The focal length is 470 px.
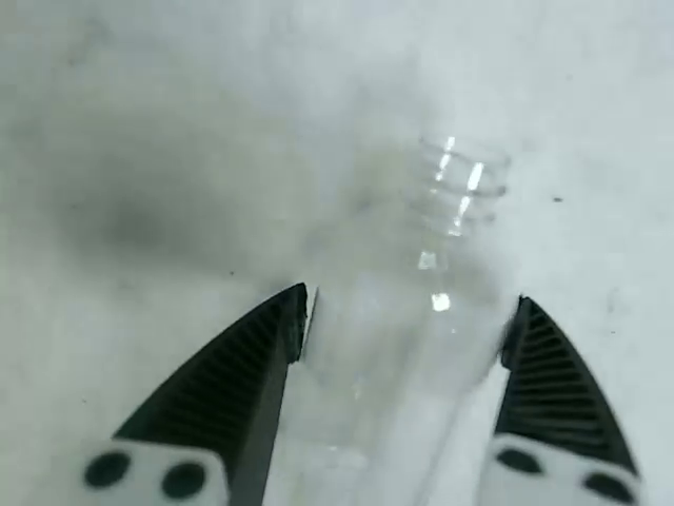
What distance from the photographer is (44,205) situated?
13.2 cm

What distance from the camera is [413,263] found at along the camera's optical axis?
132mm

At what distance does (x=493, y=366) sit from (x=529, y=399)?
0.175ft

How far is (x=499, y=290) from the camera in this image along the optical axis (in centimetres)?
13.4

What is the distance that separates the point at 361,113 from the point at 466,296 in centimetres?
5.9

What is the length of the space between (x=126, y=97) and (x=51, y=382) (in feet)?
0.326

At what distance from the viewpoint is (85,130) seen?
123 millimetres

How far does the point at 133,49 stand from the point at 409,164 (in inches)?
2.85

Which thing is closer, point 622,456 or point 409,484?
point 622,456

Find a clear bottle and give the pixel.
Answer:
[449,212]

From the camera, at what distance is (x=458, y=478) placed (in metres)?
0.165

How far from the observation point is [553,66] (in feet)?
0.362

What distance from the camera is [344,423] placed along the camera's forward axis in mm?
153

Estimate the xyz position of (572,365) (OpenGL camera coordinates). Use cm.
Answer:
(4.8, -2.4, -10.2)

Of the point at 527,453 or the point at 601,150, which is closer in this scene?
the point at 527,453

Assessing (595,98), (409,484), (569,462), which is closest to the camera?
(569,462)

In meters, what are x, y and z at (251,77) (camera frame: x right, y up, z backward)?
(-0.023, 0.042, -0.115)

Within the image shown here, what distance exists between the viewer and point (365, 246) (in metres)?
0.131
